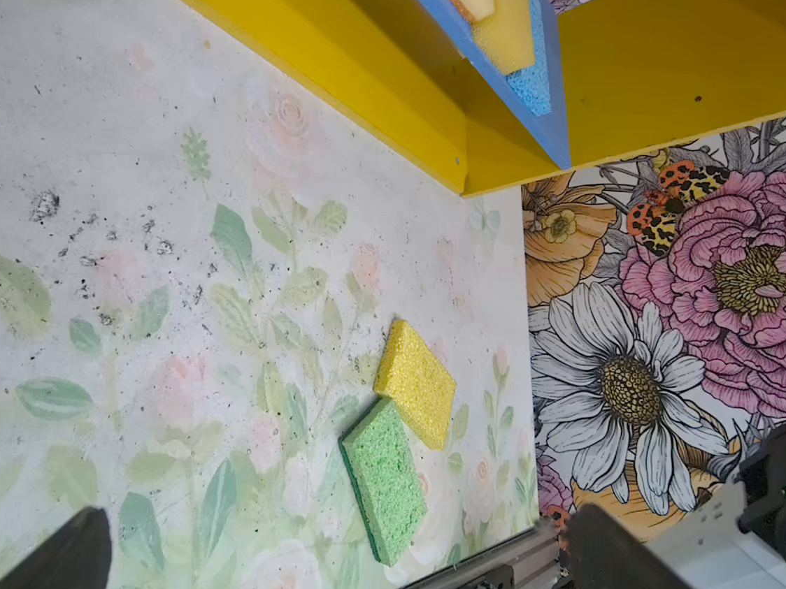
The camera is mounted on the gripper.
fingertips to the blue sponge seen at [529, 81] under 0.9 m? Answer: yes
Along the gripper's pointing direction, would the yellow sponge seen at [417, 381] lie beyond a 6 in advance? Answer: yes
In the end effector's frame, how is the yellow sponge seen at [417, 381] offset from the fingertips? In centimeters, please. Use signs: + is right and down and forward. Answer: (8.1, 22.3, 31.9)
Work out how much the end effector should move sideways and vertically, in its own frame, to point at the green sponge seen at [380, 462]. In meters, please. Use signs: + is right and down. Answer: (0.037, 0.239)
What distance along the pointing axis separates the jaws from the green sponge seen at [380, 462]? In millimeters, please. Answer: 235
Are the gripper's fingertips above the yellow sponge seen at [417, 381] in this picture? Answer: no
